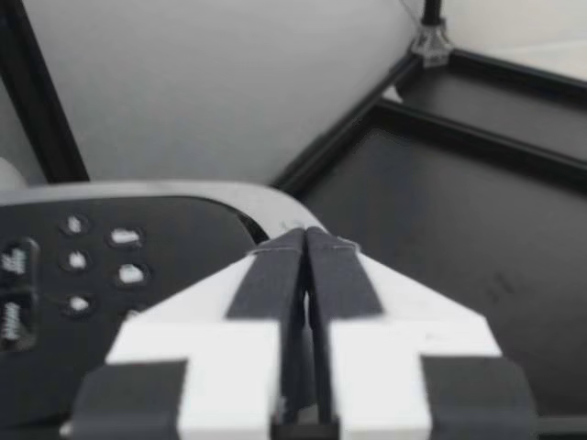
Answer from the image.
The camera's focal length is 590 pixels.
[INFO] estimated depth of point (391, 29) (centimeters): 66.1
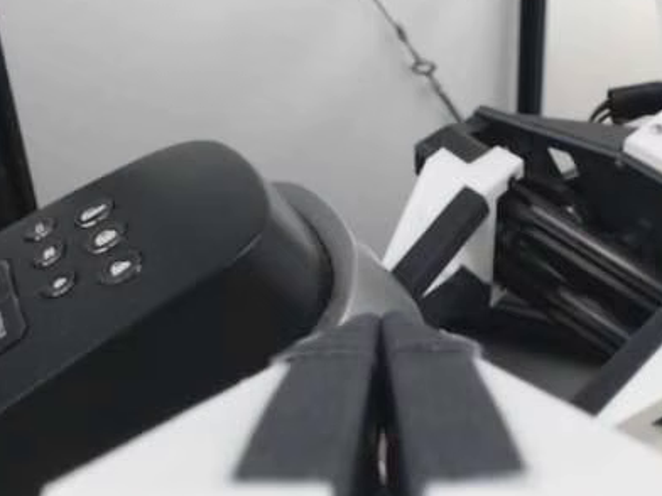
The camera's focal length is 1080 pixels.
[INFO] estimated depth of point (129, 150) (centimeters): 53.7
